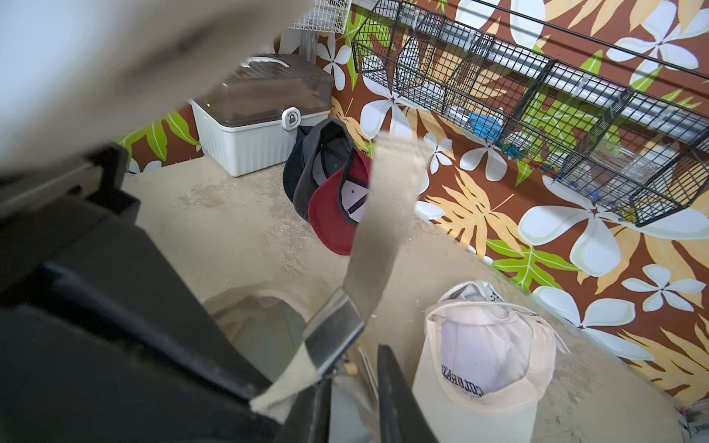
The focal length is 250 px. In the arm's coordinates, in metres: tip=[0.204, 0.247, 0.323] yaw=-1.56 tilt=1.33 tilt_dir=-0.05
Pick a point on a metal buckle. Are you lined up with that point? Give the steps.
Metal buckle: pixel (333, 337)
Where the gripper would land if lowered vertically: (354, 362)
Error right in the picture ≈ -0.012 m
Error up in the picture ≈ -0.002 m
Picture right, in the arm's axes = (cos(yaw), sin(yaw)) = (cos(-1.56), sin(-1.56)) = (0.011, -1.000)
Picture up, in the arm's axes = (-sin(yaw), cos(yaw)) = (1.000, 0.011)
Move = error right × picture right + error up × picture up = -0.012 × (0.011, -1.000) + (-0.002) × (1.000, 0.011) = (-0.002, 0.012) m
New position = tip + move = (0.204, 0.247) + (-0.002, 0.012) = (0.202, 0.259) m
Length of the move = √((-0.002)² + 0.012²) = 0.012 m
Lined up (within 0.02 m)? 0.012 < 0.02, so yes
